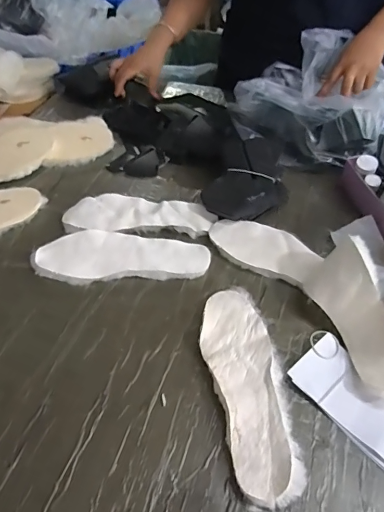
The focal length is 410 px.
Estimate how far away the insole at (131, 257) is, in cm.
67.1
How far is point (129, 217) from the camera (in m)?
0.723
